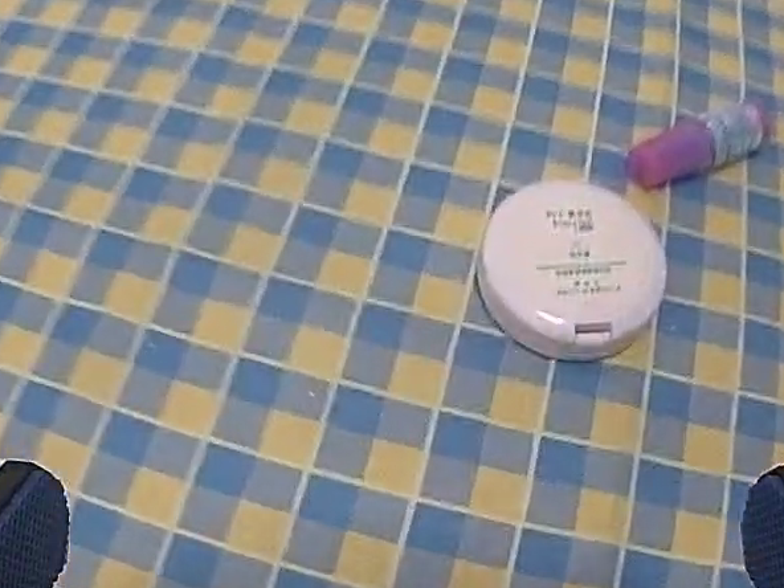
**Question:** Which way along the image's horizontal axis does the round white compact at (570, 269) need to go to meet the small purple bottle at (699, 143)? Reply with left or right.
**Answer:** right

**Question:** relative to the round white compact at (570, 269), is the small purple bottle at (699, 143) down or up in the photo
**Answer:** up

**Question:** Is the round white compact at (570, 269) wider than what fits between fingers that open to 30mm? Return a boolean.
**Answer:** true

